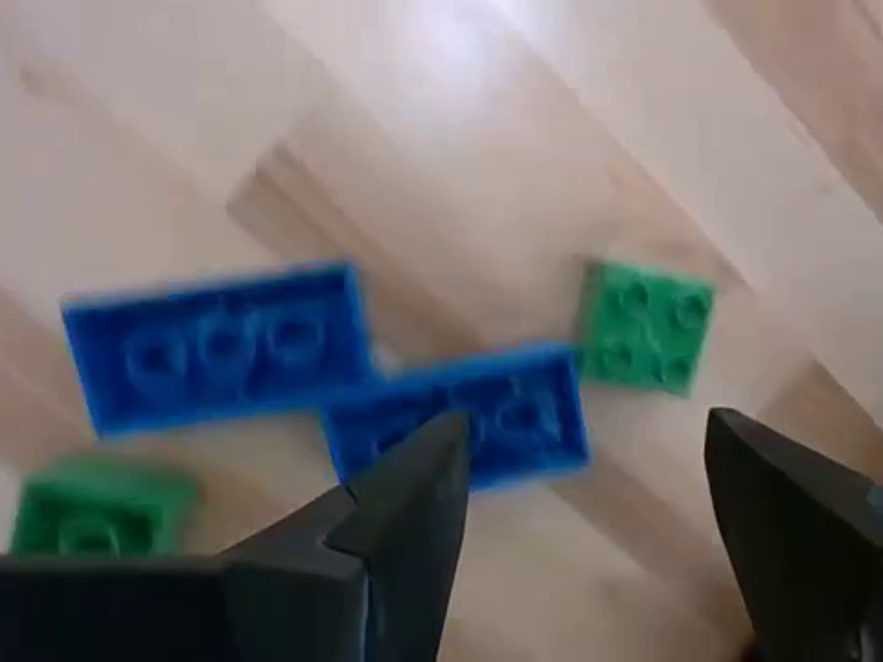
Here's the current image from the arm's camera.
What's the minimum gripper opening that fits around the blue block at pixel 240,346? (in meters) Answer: Roughly 0.032m.
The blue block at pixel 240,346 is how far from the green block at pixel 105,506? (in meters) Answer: Close to 0.054m.
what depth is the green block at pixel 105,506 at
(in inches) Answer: Its depth is about 5.8in.
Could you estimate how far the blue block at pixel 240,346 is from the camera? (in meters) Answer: I'd estimate 0.144m.
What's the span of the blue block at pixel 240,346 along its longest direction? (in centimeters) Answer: close to 6.6cm
